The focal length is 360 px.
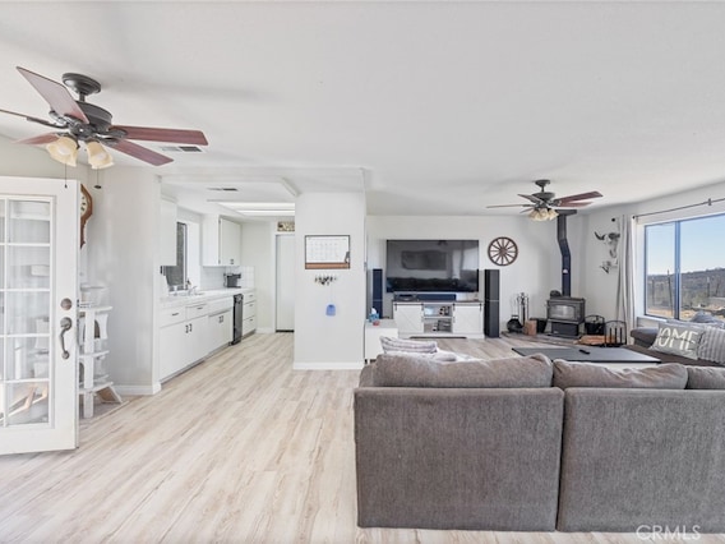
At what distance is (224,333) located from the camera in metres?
5.65

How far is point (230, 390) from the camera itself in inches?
153

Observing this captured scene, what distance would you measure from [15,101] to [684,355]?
6.08 m

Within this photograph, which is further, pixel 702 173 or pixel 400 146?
pixel 702 173

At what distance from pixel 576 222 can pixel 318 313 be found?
223 inches

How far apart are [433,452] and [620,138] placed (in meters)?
2.91

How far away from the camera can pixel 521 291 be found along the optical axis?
719cm

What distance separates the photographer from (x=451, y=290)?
6987 mm

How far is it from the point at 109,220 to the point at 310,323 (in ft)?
7.99

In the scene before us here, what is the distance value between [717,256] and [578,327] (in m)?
2.35

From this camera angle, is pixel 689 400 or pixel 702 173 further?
pixel 702 173

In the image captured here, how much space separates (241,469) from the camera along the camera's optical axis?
7.71 feet

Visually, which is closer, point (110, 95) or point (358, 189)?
point (110, 95)

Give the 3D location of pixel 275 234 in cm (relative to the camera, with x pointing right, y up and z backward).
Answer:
(-170, 74, -709)

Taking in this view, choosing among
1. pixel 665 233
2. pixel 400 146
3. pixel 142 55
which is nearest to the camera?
pixel 142 55

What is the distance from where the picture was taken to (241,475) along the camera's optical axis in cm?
228

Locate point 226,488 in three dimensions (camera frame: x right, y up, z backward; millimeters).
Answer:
(-800, -1282, -2149)

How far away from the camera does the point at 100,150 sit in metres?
2.18

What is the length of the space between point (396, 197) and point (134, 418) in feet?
13.5

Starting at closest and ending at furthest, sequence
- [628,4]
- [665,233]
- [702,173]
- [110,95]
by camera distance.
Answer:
[628,4], [110,95], [702,173], [665,233]

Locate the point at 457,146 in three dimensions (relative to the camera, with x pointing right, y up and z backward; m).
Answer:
(0.85, 1.12, -3.14)

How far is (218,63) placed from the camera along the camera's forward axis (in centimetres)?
190

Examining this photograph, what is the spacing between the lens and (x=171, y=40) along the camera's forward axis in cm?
171
